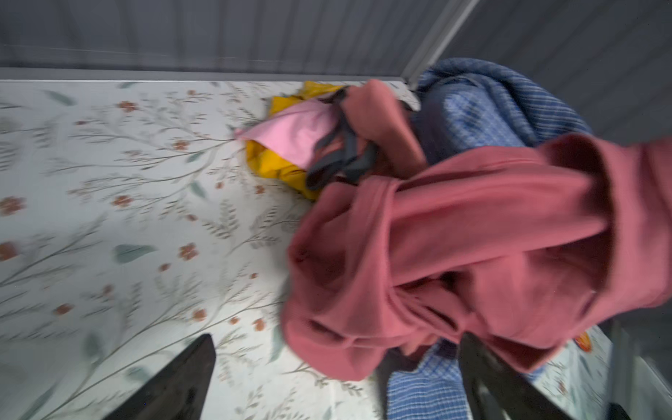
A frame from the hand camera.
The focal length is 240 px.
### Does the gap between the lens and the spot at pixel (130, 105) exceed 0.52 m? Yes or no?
no

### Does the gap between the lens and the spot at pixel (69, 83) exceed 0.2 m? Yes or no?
yes

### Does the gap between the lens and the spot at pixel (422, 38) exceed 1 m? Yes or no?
no

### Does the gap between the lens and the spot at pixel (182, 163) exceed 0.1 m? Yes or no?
yes

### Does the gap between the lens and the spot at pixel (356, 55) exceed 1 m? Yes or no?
no

